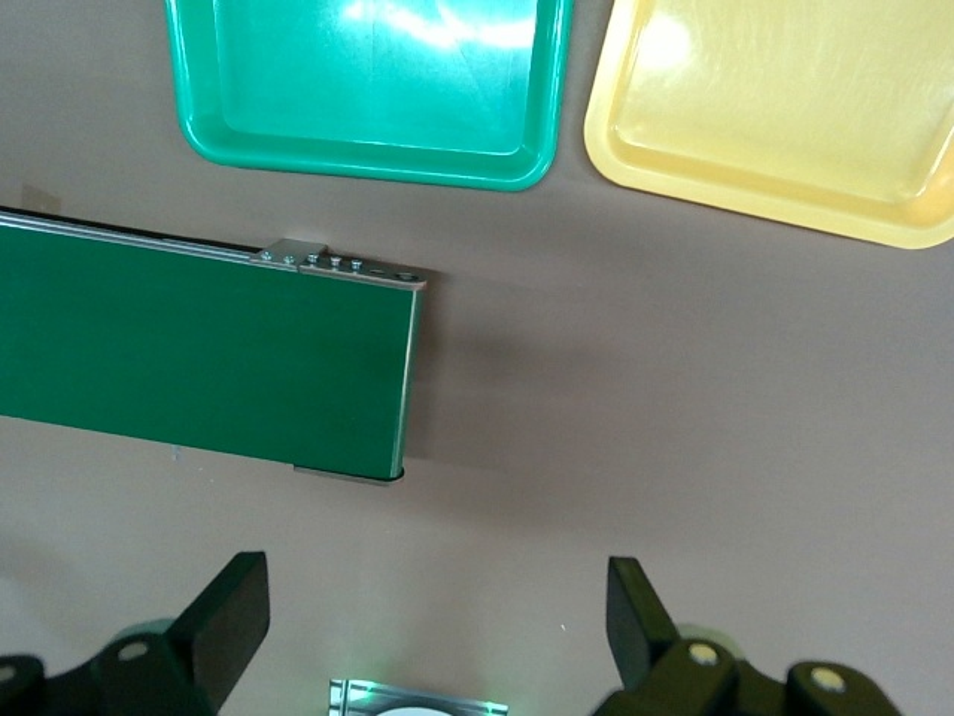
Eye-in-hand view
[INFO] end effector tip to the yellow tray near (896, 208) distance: 408 mm.
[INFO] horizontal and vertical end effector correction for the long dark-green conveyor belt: 189 mm to the left, 32 mm up.
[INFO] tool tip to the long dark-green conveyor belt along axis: 246 mm.
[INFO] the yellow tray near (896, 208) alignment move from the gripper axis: 298 mm to the right, 137 mm up.
